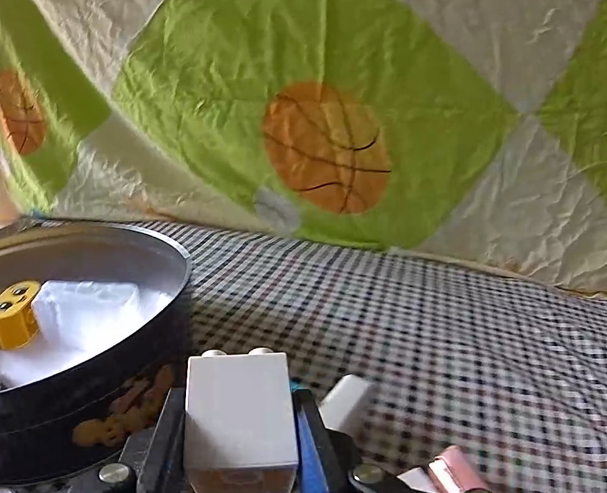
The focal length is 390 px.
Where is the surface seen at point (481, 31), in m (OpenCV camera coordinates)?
(0.216, -0.255, 0.365)

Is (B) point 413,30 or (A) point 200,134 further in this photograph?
(A) point 200,134

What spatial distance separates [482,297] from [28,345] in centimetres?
45.7

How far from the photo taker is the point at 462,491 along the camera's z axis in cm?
14.0

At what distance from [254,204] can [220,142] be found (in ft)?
0.32

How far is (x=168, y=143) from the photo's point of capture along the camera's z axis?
0.50 meters

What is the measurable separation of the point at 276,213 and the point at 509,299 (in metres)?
0.32

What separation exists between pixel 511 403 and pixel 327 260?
275mm

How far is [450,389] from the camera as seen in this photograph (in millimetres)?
261

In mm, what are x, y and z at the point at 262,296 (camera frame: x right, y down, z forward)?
(-40, 49, 374)

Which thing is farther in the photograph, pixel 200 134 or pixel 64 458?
pixel 200 134

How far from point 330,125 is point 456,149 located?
0.15 m

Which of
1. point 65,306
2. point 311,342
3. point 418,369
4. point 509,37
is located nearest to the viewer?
point 65,306

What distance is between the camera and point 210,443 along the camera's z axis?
9.1 centimetres

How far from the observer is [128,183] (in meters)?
0.54

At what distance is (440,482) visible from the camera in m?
0.15

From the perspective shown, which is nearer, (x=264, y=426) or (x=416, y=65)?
(x=264, y=426)

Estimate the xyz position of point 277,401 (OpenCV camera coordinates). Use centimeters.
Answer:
(-0.7, 4.4, 10.4)

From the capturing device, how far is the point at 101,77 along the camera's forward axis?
0.47m

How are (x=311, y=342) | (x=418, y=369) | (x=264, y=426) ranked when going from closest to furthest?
1. (x=264, y=426)
2. (x=418, y=369)
3. (x=311, y=342)

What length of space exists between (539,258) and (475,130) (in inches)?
7.22

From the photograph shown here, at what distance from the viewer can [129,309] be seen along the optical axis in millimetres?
240

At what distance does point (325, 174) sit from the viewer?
46.6 cm
